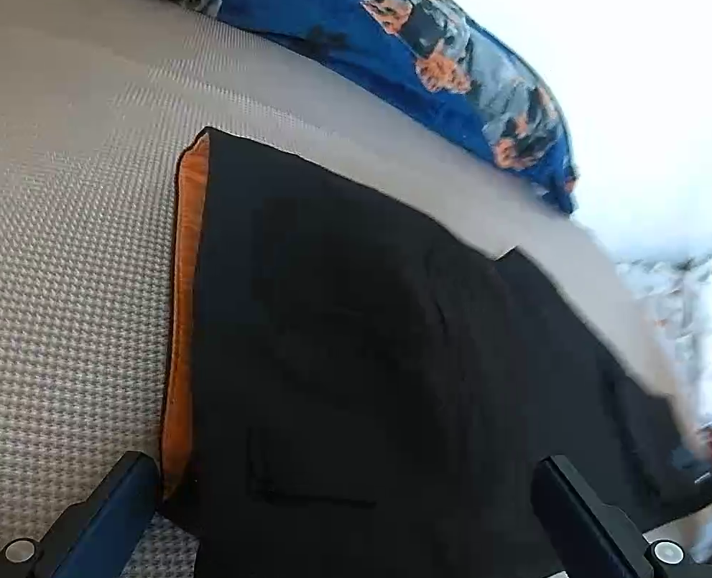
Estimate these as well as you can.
The estimated depth of point (153, 41) from the camera is 10.4 inches.
Relative to the camera, point (537, 548) sits at a depth of 6.2 inches.
The estimated depth of point (31, 551) from the camera is 2.3 inches.
